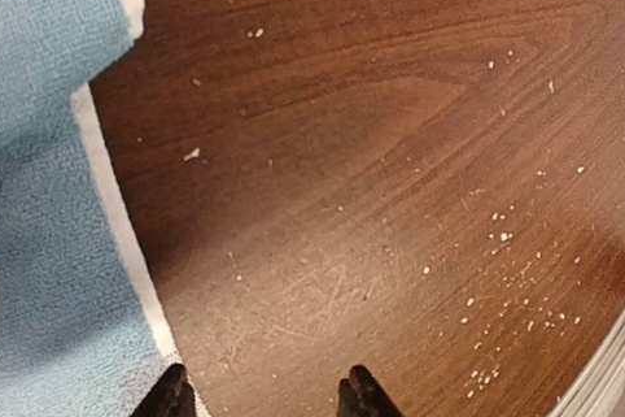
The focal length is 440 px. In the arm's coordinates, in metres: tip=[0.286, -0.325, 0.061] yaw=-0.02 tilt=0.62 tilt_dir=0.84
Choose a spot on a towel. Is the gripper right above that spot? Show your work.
Towel: pixel (1, 328)
Going straight down, the gripper lands at: (202, 320)
Gap right in the image ≈ -0.066 m
Gap up in the image ≈ 0.002 m
Image right, in the arm's axes = (cos(yaw), sin(yaw)) = (cos(-0.02), sin(-0.02)) = (1.000, -0.020)
Image up, in the arm's axes = (-sin(yaw), cos(yaw)) = (0.020, 1.000)
Move = gap right × image right + gap up × image up = -0.066 × (1.000, -0.020) + 0.002 × (0.020, 1.000) = (-0.066, 0.003) m
New position = tip + move = (0.286, -0.325) + (-0.066, 0.003) = (0.220, -0.322) m
Length of the move = √((-0.066)² + 0.003²) = 0.066 m
Lined up (within 0.02 m)? 0.066 ≥ 0.02, so no
